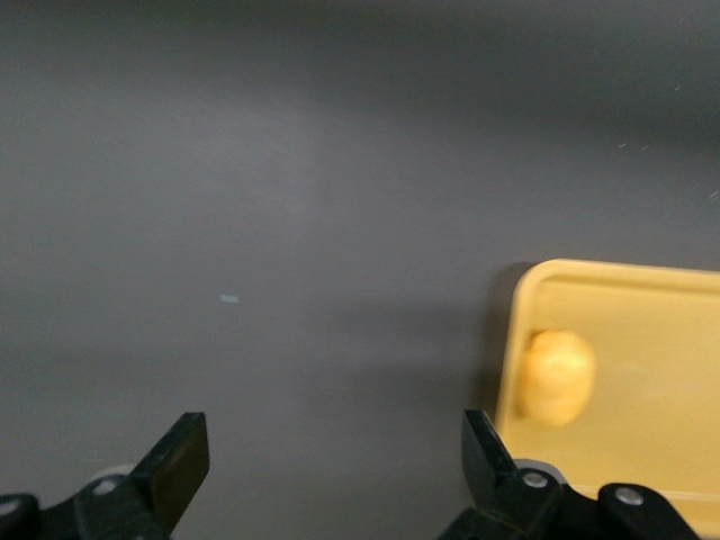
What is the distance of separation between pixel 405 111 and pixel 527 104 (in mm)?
113

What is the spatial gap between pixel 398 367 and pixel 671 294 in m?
0.27

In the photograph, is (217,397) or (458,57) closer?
(458,57)

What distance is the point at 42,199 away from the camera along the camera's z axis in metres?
0.40

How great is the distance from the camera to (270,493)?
0.44 meters

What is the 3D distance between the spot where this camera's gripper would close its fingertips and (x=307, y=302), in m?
0.26

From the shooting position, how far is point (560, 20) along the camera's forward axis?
0.40m

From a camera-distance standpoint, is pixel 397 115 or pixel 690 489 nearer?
pixel 397 115

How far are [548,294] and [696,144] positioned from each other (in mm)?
199

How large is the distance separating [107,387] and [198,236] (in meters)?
0.18

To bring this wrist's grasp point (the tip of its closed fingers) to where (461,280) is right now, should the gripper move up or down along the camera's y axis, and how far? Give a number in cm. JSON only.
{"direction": "up", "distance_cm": 5.7}

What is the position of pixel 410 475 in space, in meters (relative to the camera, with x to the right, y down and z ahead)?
(0.047, 0.204, 0.443)

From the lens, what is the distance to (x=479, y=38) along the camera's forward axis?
0.40m

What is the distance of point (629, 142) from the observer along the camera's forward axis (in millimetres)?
409

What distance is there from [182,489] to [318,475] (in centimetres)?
34.1

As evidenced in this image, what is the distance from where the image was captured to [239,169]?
404mm

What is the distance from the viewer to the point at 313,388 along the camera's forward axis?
43.0cm

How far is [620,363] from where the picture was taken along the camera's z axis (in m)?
0.43

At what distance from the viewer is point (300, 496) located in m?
0.44

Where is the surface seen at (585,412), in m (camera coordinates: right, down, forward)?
(0.222, 0.138, 0.434)

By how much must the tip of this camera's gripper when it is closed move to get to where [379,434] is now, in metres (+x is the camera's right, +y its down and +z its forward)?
(0.027, 0.098, 0.273)

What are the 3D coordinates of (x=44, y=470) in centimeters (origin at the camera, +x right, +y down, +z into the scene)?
(-32.0, 19.7, 43.4)

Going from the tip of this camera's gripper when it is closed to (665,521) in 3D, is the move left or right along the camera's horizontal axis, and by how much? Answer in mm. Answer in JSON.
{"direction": "right", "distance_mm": 73}

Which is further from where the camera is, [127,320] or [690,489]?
[690,489]

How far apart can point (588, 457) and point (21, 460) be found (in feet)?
1.87
